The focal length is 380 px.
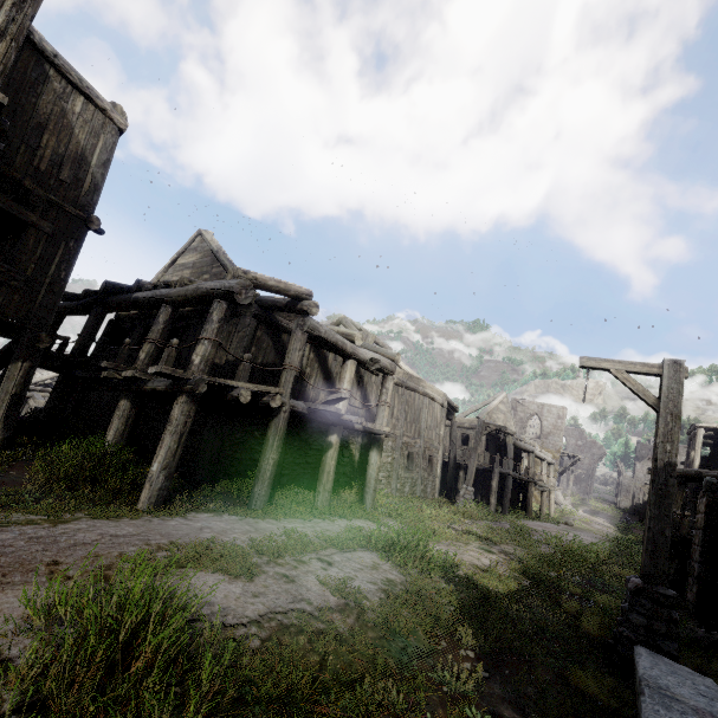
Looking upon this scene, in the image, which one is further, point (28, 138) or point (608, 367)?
point (28, 138)

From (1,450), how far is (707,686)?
1165cm

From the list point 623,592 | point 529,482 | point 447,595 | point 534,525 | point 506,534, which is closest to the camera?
point 447,595

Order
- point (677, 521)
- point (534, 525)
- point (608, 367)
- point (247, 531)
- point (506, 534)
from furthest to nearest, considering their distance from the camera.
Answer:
point (534, 525)
point (677, 521)
point (506, 534)
point (608, 367)
point (247, 531)

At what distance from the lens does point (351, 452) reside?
15.1 meters

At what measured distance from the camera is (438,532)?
1081 centimetres

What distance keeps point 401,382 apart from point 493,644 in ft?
43.7

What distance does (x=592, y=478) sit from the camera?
6039 centimetres

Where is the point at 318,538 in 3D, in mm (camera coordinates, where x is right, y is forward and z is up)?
(-777, 7230, -3415)

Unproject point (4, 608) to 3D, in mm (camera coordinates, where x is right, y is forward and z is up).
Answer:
(-3065, 3232, -2150)

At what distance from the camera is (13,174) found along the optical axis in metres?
7.38

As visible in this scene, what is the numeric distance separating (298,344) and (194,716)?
7.67 metres

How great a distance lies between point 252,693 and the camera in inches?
121

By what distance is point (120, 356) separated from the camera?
32.9ft

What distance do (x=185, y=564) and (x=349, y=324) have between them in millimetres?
17505

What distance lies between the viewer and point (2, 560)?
3918 millimetres

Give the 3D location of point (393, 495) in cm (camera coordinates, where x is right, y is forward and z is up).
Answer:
(154, 1742, -621)

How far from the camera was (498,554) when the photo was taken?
10.2m

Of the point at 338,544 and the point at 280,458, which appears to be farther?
the point at 280,458

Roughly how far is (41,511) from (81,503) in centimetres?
136

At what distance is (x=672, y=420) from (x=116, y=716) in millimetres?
7823

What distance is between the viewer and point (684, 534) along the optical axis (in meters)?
12.7

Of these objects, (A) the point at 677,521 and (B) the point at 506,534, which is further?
(A) the point at 677,521
